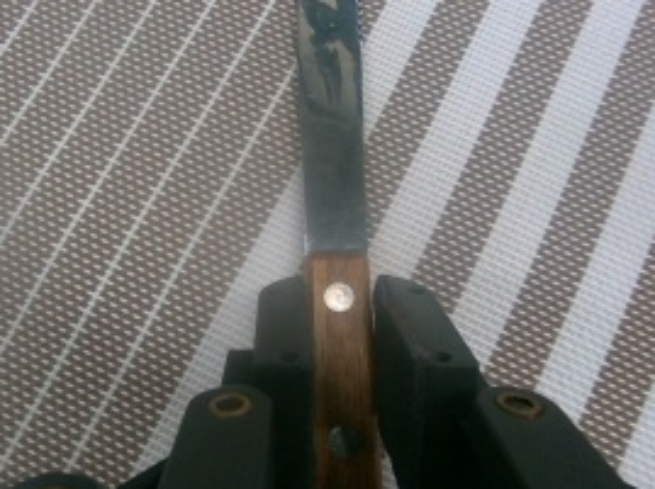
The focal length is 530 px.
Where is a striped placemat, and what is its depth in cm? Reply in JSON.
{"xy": [42, 178], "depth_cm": 12.2}
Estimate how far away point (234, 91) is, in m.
0.13
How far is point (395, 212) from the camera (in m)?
0.12
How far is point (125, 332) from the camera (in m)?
0.12
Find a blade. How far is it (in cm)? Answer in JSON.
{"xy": [339, 215], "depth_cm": 9.6}
